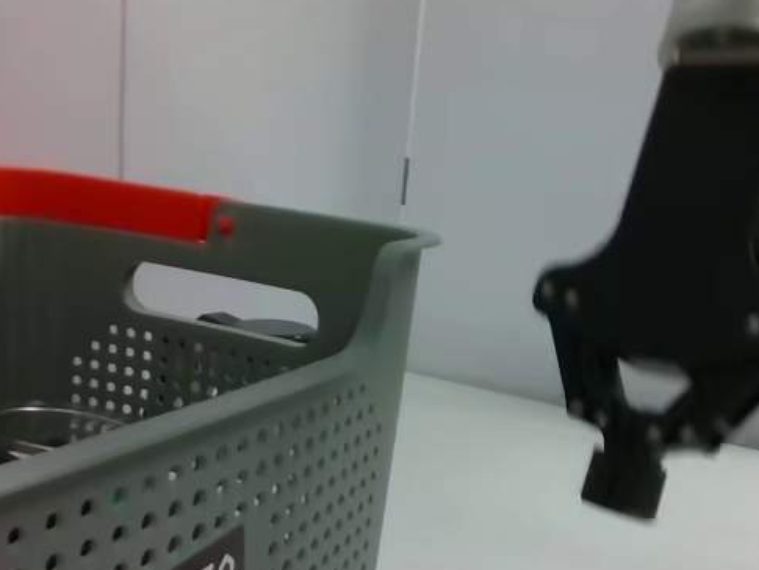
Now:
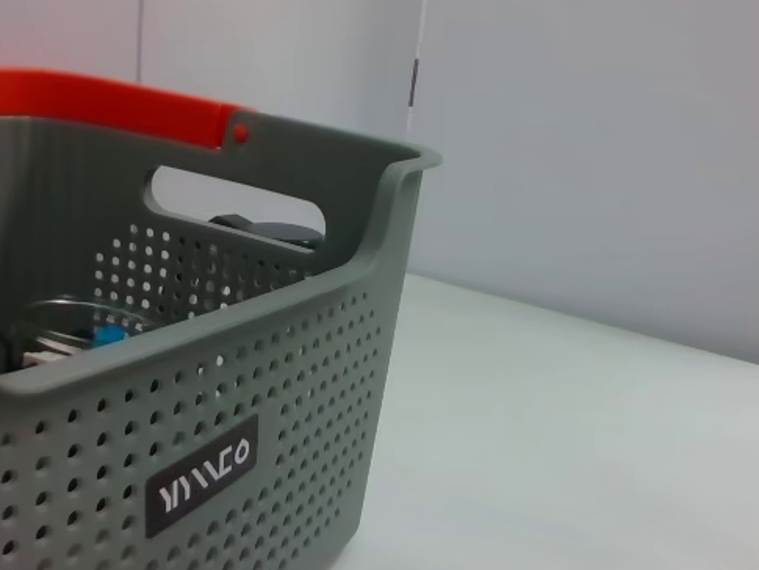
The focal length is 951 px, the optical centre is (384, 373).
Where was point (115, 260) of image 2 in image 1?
[93, 364]
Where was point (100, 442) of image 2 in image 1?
[50, 566]
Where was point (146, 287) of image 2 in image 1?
[127, 391]
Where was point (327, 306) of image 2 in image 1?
[321, 400]
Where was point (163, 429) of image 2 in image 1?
[129, 547]
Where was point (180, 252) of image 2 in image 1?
[164, 352]
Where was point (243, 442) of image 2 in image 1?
[227, 558]
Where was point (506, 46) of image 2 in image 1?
[497, 141]
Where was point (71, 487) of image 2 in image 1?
out of view
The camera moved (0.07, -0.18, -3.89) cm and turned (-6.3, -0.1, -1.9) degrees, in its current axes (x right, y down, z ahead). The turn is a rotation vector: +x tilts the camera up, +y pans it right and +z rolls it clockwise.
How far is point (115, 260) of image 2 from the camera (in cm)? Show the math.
In image 1: (93, 364)
Lens distortion: small
Corrected for the turn = (93, 364) rotated by (6.3, 0.1, 1.9) degrees = (95, 249)
Parallax in x = 95 - 115 = -20 px
Pixels from centre = 95 - 384 = -289 px
Depth = (focal length * move right - pixels from centre * move ahead) / parallax = (951 * 0.07 - (-289) * (-3.89)) / (-20) = (66.57 - 1124.21) / (-20) = -1057.64 / (-20) = 52.9 cm
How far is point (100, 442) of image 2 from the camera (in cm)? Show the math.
In image 1: (50, 566)
Lens distortion: small
Corrected for the turn = (50, 566) rotated by (6.3, 0.1, 1.9) degrees = (53, 448)
Parallax in x = 53 - 100 = -47 px
Pixels from centre = 53 - 384 = -331 px
Depth = (focal length * move right - pixels from centre * move ahead) / parallax = (951 * 0.07 - (-331) * (-3.89)) / (-47) = (66.57 - 1287.59) / (-47) = -1221.02 / (-47) = 26.0 cm
